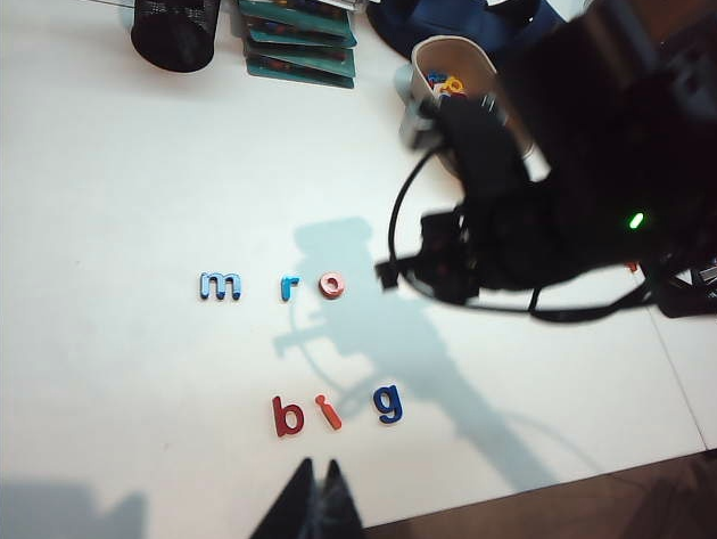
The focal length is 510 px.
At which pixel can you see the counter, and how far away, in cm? [132, 169], 48.4 cm
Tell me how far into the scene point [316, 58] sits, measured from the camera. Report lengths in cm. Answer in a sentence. The range from the camera to point [316, 58] is 61.8 cm.
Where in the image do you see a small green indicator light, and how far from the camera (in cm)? [635, 220], 21.4 cm
